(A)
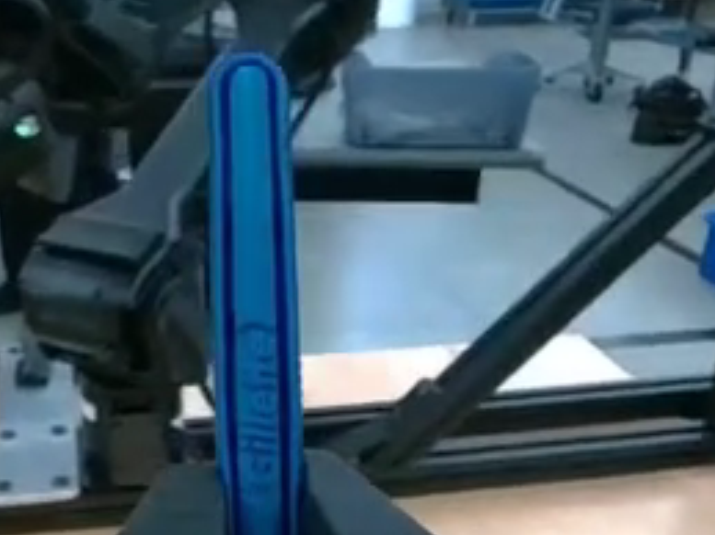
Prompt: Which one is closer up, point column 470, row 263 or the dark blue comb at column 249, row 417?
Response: the dark blue comb at column 249, row 417

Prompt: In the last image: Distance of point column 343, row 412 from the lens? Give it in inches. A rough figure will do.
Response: around 22 in

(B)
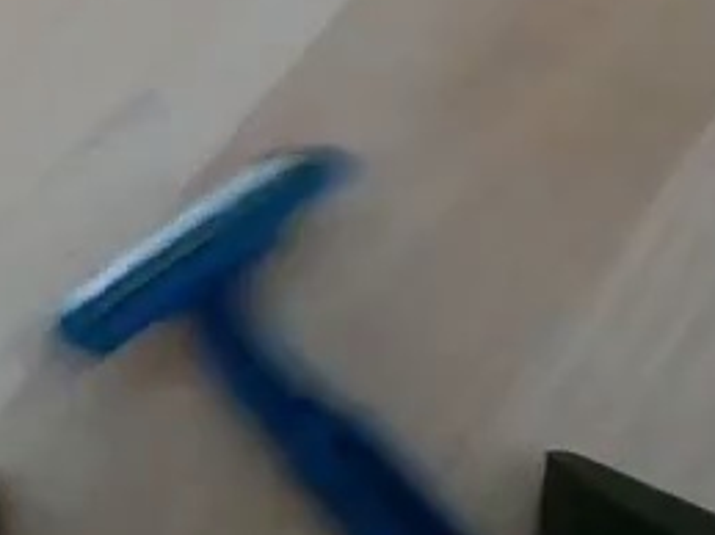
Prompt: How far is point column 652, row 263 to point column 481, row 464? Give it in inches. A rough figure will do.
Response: around 1 in

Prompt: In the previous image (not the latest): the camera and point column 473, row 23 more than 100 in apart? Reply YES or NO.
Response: YES

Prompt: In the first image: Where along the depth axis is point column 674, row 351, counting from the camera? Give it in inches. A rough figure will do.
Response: around 98 in

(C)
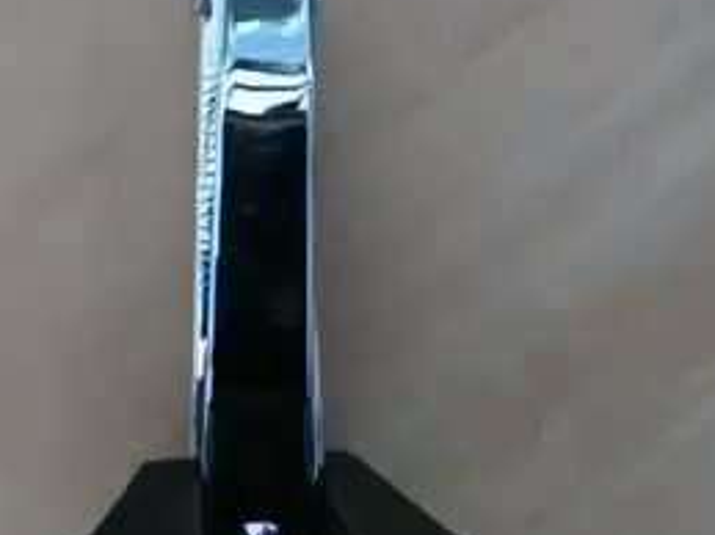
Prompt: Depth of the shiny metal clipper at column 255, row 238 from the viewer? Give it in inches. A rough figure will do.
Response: around 4 in

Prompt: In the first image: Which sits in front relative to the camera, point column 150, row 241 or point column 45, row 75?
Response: point column 45, row 75

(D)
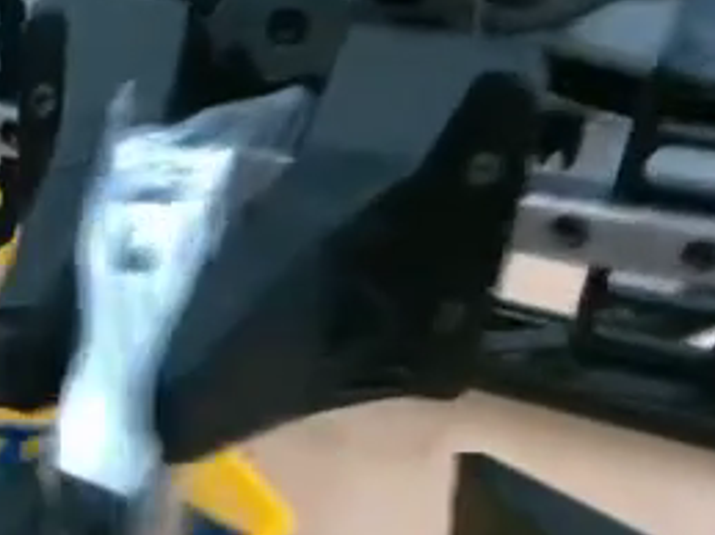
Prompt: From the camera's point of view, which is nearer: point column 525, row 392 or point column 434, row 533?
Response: point column 434, row 533

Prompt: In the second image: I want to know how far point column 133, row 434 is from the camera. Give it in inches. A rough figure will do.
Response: around 4 in

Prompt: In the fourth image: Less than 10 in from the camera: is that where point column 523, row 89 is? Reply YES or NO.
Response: YES

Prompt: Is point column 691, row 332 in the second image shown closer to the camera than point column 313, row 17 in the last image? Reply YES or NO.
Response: YES

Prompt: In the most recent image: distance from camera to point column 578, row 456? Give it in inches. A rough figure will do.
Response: around 19 in

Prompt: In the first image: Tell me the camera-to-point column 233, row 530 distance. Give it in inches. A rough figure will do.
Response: around 3 in

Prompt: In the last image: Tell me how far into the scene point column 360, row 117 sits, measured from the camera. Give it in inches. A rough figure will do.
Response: around 6 in

